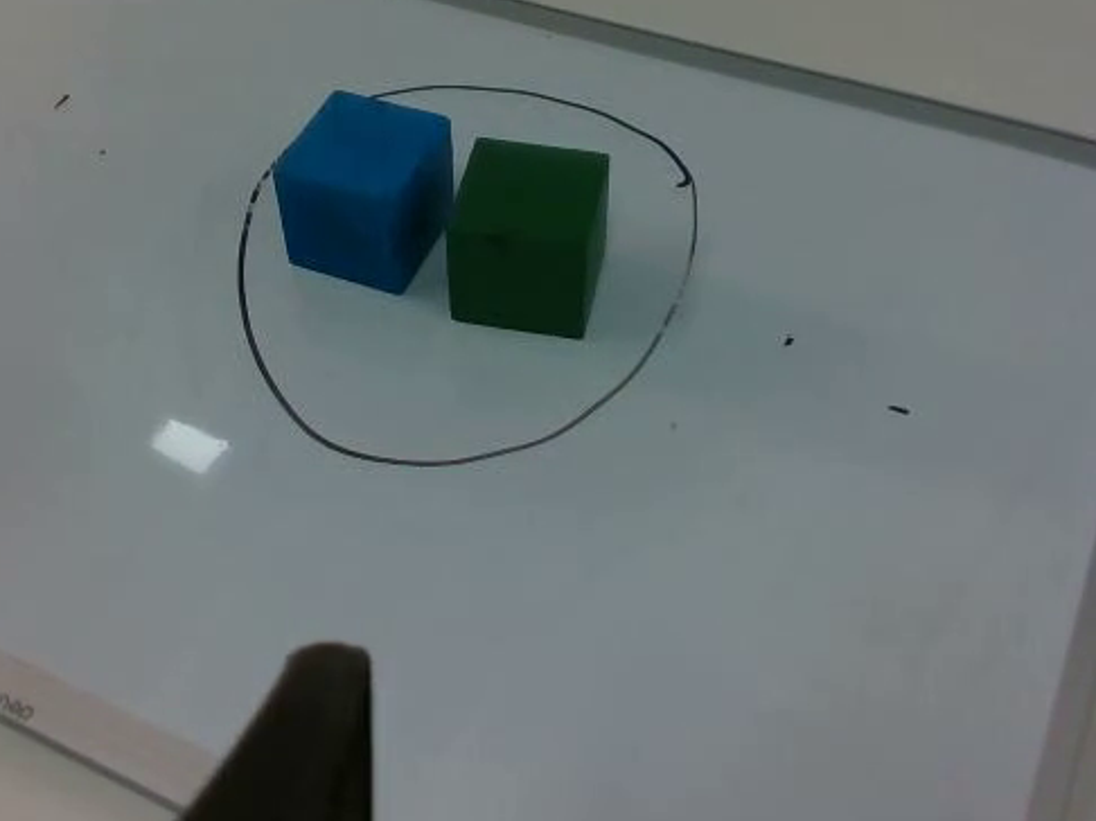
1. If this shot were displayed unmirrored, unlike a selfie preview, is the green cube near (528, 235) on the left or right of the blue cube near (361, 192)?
right
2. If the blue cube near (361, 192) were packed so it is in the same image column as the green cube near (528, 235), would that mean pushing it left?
no
